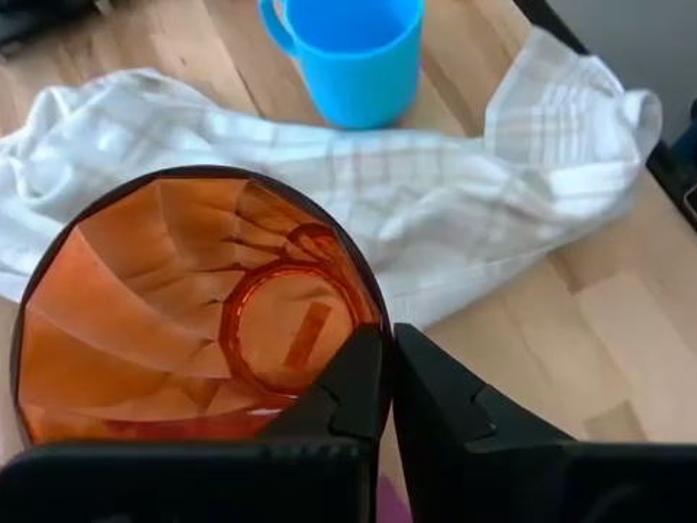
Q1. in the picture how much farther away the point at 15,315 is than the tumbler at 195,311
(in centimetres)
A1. 21 centimetres.

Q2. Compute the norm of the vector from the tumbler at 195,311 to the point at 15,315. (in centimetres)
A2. 30 centimetres.

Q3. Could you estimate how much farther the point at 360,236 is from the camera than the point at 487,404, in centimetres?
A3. 22 centimetres.

